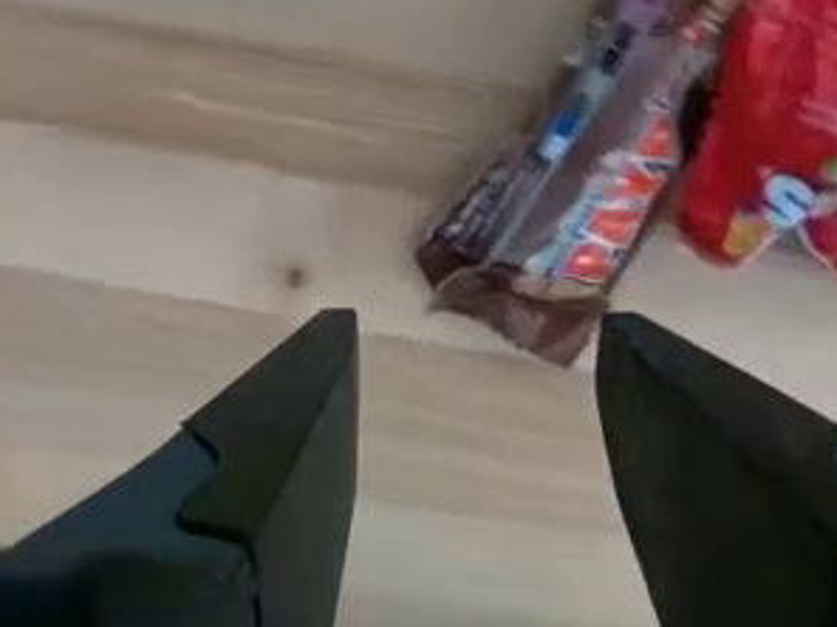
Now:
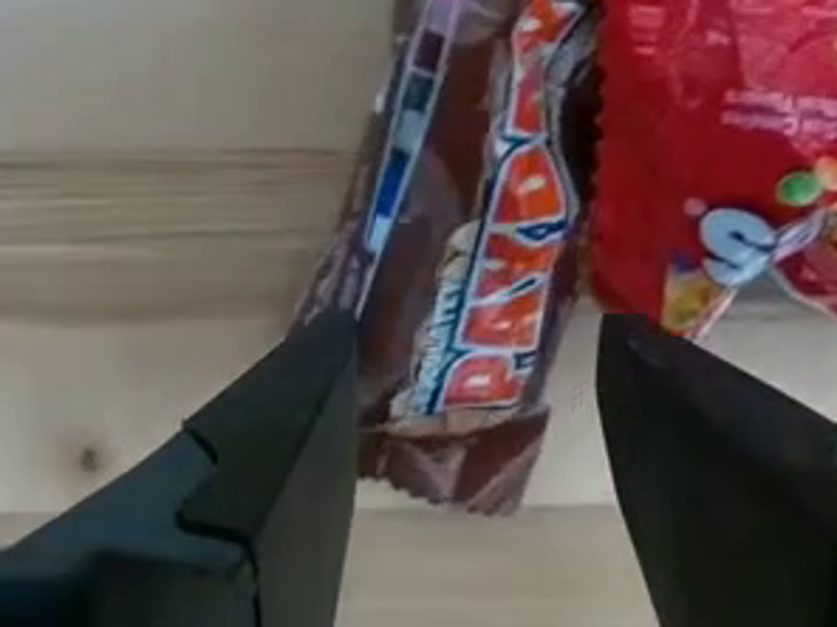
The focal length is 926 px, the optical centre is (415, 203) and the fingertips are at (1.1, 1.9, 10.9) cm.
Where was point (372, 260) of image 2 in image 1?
[548, 164]
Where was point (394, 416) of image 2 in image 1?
[524, 270]
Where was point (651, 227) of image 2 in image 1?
[732, 180]
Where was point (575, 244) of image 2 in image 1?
[673, 183]
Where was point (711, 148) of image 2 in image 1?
[785, 134]
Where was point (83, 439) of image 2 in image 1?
[292, 263]
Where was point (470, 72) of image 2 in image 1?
[647, 55]
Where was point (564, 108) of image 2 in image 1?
[688, 93]
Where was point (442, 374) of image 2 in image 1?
[565, 249]
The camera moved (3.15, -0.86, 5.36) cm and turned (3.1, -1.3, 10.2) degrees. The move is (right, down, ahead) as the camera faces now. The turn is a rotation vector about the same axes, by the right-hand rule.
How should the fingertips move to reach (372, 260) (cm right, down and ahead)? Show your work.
Match in image 1: (548, 164)
Lens distortion: small
With the camera's turn undone = (548, 164) rotated by (-3.1, 1.3, -10.2) degrees = (565, 189)
Shift in x = 565 - 372 = 193 px
Pixels from centre = 565 - 415 = 150 px
Depth = (focal length * move right - pixels from centre * move ahead) / shift = (926 * 3.15 - 150 * 5.36) / 193 = (2916.9 - 804) / 193 = 2112.9 / 193 = 10.9 cm
Right of the camera = (x - centre x) * depth / focal length = (372 - 415) * 10.9 / 926 = -0.5 cm
Down from the camera = (y - centre y) * depth / focal length = (260 - 203) * 10.9 / 926 = 0.7 cm
From the fingertips = (right, down, depth) - fingertips = (-0.5, 0.7, 10.9) - (1.1, 1.9, 10.9) = (-1.6, -1.2, 0.0) cm
Between the fingers? maybe
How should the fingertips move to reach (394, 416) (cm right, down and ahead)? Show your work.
Match in image 1: (524, 270)
Lens distortion: small
With the camera's turn undone = (524, 270) rotated by (-3.1, 1.3, -10.2) degrees = (561, 298)
Shift in x = 561 - 394 = 167 px
Pixels from centre = 561 - 415 = 146 px
Depth = (focal length * move right - pixels from centre * move ahead) / shift = (926 * 3.15 - 146 * 5.36) / 167 = (2916.9 - 782.56) / 167 = 2134.34 / 167 = 12.8 cm
Right of the camera = (x - centre x) * depth / focal length = (394 - 415) * 12.8 / 926 = -0.3 cm
Down from the camera = (y - centre y) * depth / focal length = (416 - 203) * 12.8 / 926 = 2.9 cm
From the fingertips = (right, down, depth) - fingertips = (-0.3, 2.9, 12.8) - (1.1, 1.9, 10.9) = (-1.4, 1.0, 1.9) cm
Between the fingers? maybe
